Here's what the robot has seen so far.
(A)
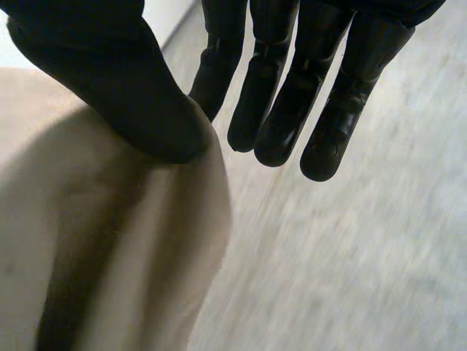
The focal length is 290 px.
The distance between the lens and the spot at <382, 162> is 0.600 metres.
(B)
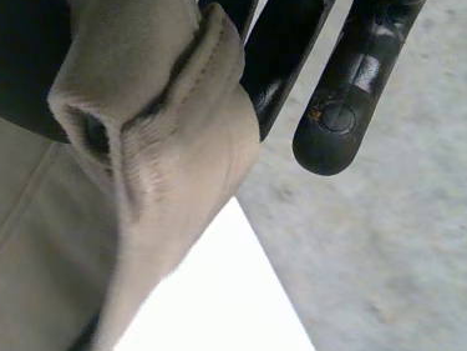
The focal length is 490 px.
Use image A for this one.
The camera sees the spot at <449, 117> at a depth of 0.606 metres.
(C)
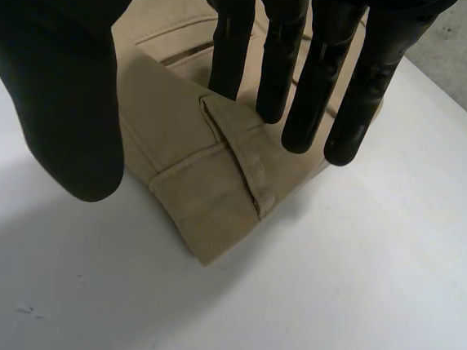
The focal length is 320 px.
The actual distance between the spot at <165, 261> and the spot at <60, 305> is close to 0.038 metres.
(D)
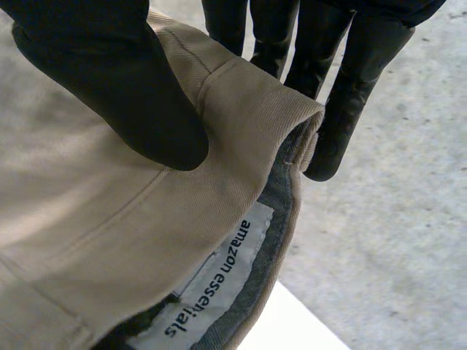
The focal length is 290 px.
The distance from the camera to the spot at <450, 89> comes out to 0.473 metres.
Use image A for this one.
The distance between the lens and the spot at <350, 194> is 0.587 metres.
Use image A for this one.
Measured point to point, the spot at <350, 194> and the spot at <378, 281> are 0.170 metres apart.
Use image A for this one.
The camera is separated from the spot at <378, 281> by 0.497 metres.
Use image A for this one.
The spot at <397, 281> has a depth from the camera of 0.488 metres.
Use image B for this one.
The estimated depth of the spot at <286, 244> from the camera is 0.761 metres.
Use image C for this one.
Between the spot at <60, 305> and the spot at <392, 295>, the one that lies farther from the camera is the spot at <392, 295>.
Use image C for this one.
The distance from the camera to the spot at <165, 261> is 0.124 metres.
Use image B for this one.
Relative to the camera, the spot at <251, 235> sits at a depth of 0.762 metres.
